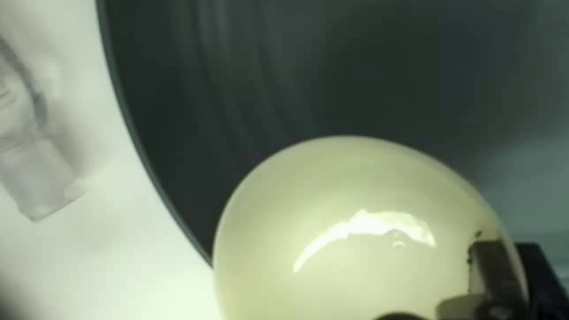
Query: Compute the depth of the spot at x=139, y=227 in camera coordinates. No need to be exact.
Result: It's roughly 0.24 meters from the lens.
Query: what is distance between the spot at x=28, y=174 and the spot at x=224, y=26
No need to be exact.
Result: About 0.08 meters apart.
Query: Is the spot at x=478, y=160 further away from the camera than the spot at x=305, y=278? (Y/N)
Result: Y
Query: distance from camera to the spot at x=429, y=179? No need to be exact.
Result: 0.16 meters, roughly.
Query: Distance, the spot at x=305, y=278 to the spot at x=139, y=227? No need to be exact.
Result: That's roughly 0.09 meters.
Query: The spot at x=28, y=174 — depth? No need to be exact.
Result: Somewhere near 0.21 meters.
